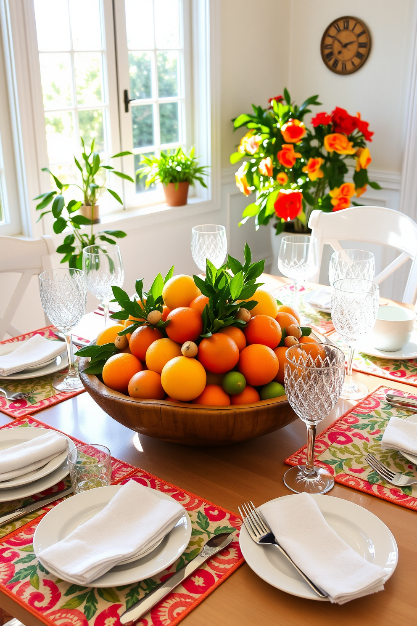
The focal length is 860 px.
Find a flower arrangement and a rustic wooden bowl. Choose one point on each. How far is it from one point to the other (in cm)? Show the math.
Flower arrangement: at (300, 161), depth: about 364.8 cm
Rustic wooden bowl: at (189, 416), depth: about 135.1 cm
Gap across the image: about 90.4 cm
Depth gap = 364.8 - 135.1 = 229.7 cm
Straight-line distance = sqrt(gap across the image^2 + depth gap^2) = sqrt(90.4^2 + 229.7^2) = 246.8 cm
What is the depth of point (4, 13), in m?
2.84
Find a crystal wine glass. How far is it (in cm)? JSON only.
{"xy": [312, 404], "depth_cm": 129.6}
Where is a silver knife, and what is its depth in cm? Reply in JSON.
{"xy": [176, 578], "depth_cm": 116.6}
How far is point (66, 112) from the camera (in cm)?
329.8
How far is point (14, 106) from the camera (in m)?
2.98
